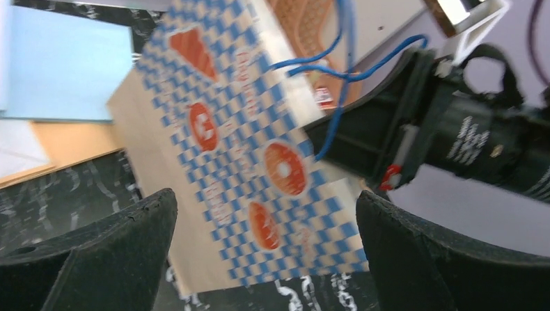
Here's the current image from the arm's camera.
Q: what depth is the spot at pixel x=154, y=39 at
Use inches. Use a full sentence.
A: Looking through the camera, the spot at pixel x=154, y=39 is about 12 inches away.
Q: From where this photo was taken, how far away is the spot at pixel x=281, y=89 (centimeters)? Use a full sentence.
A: The spot at pixel x=281, y=89 lies at roughly 25 centimeters from the camera.
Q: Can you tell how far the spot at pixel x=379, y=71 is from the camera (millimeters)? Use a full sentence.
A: In camera coordinates, the spot at pixel x=379, y=71 has a depth of 734 millimeters.
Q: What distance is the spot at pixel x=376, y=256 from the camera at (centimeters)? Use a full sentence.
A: The distance from the camera to the spot at pixel x=376, y=256 is 12 centimeters.
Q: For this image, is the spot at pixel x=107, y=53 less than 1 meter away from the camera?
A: Yep
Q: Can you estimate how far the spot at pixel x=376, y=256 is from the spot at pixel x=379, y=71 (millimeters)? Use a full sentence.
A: As the crow flies, the spot at pixel x=379, y=71 to the spot at pixel x=376, y=256 is 694 millimeters.
